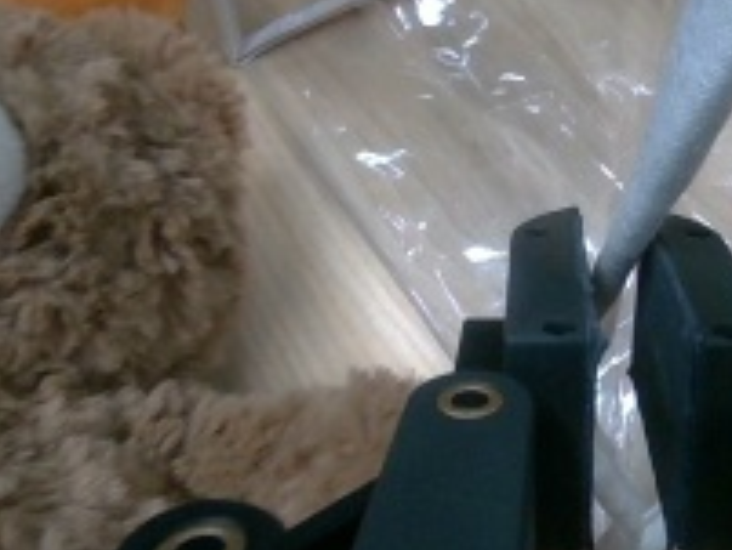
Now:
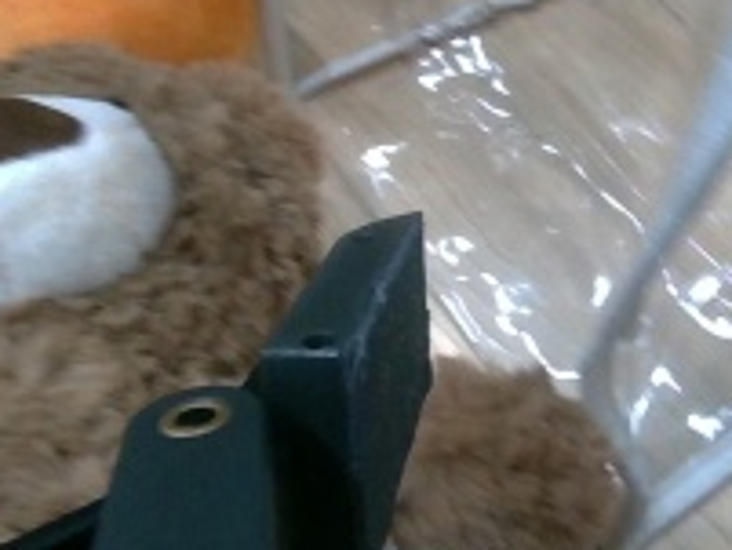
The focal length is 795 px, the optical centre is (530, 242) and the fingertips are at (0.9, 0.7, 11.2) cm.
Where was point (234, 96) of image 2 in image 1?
[136, 49]
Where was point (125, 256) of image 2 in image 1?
out of view
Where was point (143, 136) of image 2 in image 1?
out of view
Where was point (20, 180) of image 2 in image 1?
out of view
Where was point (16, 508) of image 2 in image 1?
out of view
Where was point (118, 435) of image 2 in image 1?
out of view
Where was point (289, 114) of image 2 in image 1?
[204, 71]
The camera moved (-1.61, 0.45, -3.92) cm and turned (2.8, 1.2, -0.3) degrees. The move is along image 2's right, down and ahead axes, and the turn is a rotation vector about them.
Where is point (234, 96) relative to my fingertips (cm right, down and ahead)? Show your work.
In image 1: (136, 49)
Lens distortion: small
Corrected for the turn = (136, 49) rotated by (-2.8, -1.2, 0.3) degrees = (120, 86)
Disparity in x = 120 - 234 = -114 px
Pixels from centre = 120 - 530 = -410 px
Depth = (focal length * move right - pixels from centre * move ahead) / disparity = (795 * (-1.61) - (-410) * (-3.92)) / (-114) = (-1279.95 - 1607.2) / (-114) = -2887.15 / (-114) = 25.3 cm
Right of the camera = (x - centre x) * depth / focal length = (234 - 530) * 25.3 / 795 = -9.4 cm
Down from the camera = (y - centre y) * depth / focal length = (96 - 242) * 25.3 / 795 = -4.6 cm
Offset = (right, down, depth) - fingertips = (-9.4, -4.6, 25.3) - (0.9, 0.7, 11.2) = (-10.3, -5.3, 14.1) cm
Is that point where the fingertips would close? no
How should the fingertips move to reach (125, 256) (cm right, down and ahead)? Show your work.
In image 1: out of view, so can't triangulate
Depth by eye: about 18.2 cm
Right of the camera = (x - centre x) * depth / focal length = (125 - 530) * 18.2 / 795 = -9.3 cm
Down from the camera = (y - centre y) * depth / focal length = (256 - 242) * 18.2 / 795 = 0.3 cm
Offset = (right, down, depth) - fingertips = (-9.3, 0.3, 18.2) - (0.9, 0.7, 11.2) = (-10.2, -0.4, 7.0) cm
Is that point where the fingertips would close? no
